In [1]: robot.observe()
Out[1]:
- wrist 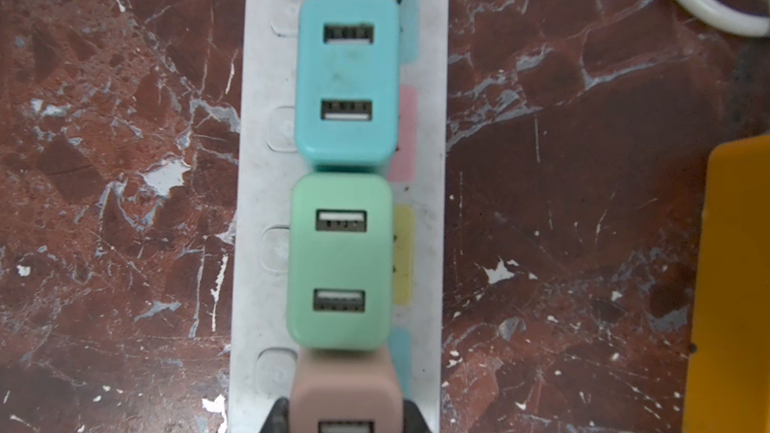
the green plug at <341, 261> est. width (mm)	25
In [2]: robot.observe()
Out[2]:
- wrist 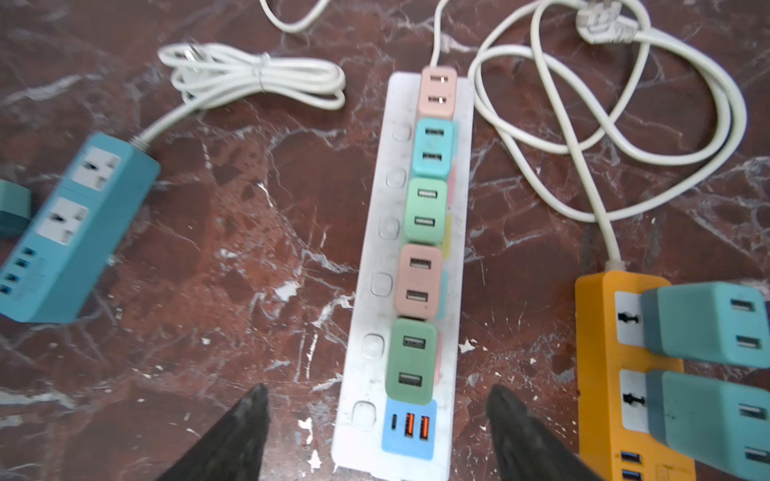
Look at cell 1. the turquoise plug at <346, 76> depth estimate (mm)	86
